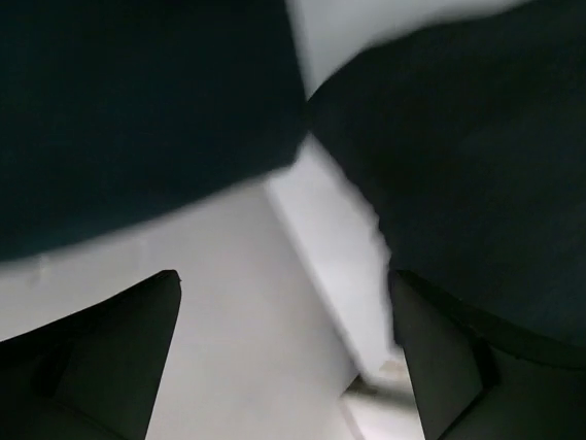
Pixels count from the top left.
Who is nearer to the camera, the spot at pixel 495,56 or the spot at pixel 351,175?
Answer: The spot at pixel 495,56.
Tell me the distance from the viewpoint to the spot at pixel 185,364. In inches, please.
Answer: 13.0 inches.
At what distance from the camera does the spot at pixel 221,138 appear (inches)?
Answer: 9.7 inches.
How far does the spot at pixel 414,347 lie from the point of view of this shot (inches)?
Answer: 4.7 inches.
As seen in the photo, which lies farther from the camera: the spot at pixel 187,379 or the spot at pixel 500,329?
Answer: The spot at pixel 187,379.
